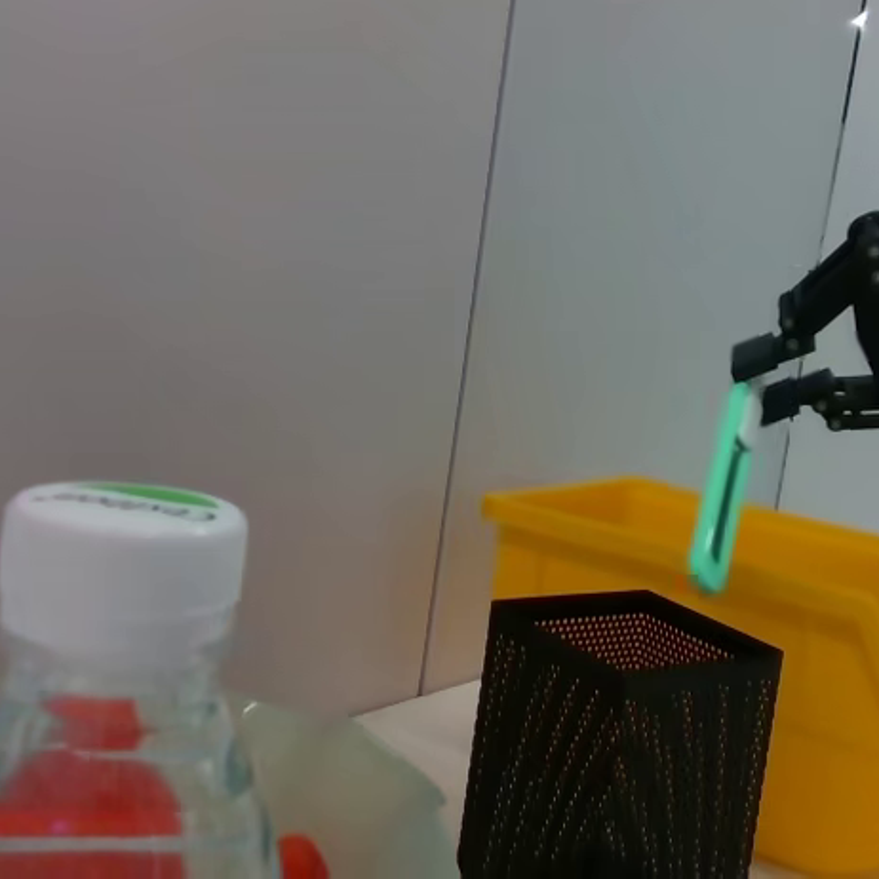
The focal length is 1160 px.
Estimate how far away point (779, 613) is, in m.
0.46
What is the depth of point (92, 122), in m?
0.40
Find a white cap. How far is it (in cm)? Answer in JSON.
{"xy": [122, 575], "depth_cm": 15.2}
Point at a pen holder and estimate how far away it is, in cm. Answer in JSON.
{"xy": [626, 716], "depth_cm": 34.5}
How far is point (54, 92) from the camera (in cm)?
38.8
